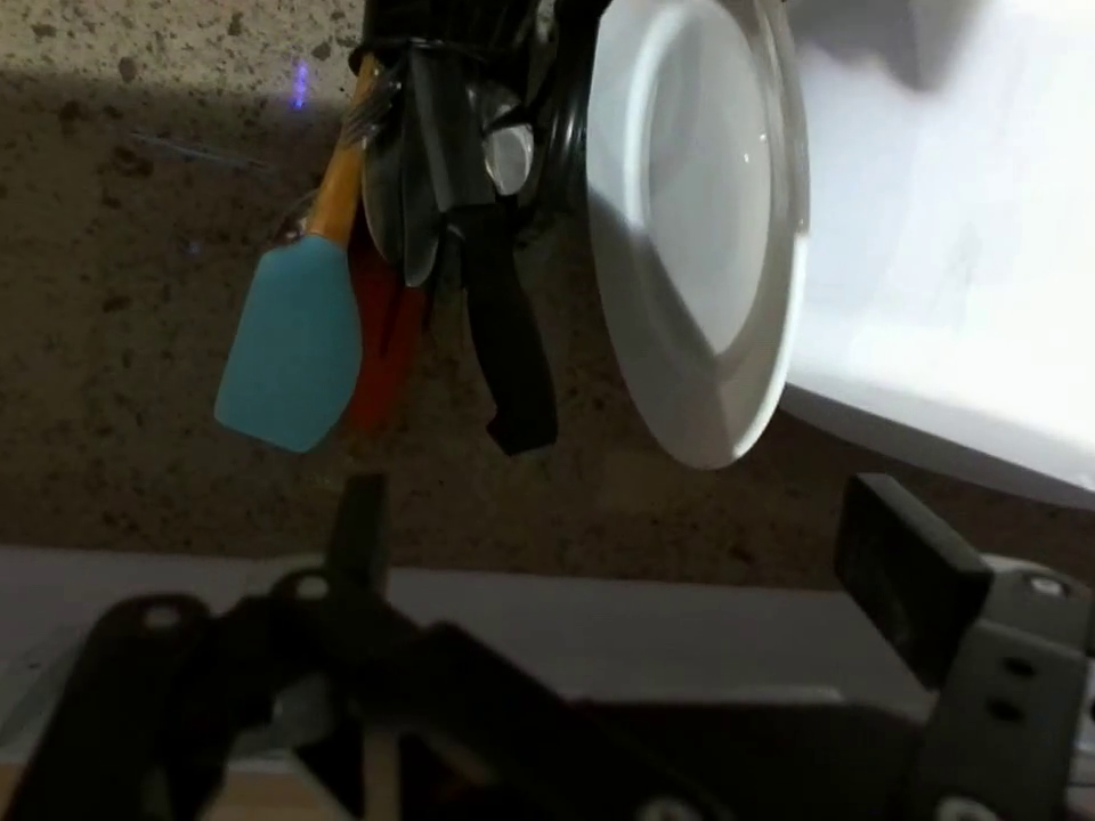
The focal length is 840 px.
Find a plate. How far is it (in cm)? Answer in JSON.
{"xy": [706, 181], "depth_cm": 34.1}
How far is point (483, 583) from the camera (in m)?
0.485
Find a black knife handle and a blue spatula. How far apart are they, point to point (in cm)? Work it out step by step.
Black knife handle: pixel (511, 331), depth ≈ 35.7 cm
Blue spatula: pixel (293, 342), depth ≈ 35.7 cm
Difference across the image ≈ 9.3 cm
Depth difference = 35.7 - 35.7 = 0.0 cm
Straight-line distance = √(difference across the image² + depth difference²) = √(9.3² + 0.0²) = 9.3 cm
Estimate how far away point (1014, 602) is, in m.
0.112
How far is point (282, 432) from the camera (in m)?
0.349
